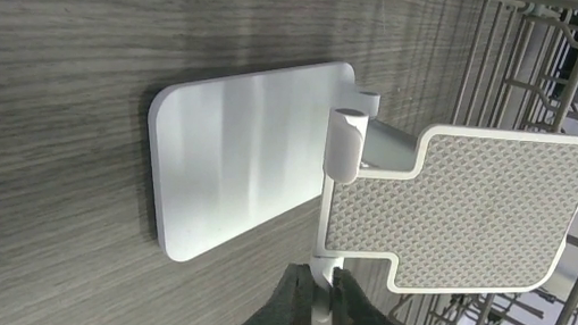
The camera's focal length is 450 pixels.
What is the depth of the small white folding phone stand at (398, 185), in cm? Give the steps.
Actual span ~ 14.9 cm
Edge pixels: (151, 143), (573, 216)
Span in pixels = sqrt((573 - 151)**2 + (216 - 143)**2) = 428 px
Distance from the camera = focal length * actual span / span in pixels = 450 * 14.9 / 428 = 15.7 cm
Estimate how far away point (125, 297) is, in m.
0.163
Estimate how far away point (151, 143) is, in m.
0.143
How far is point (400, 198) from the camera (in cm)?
14.7
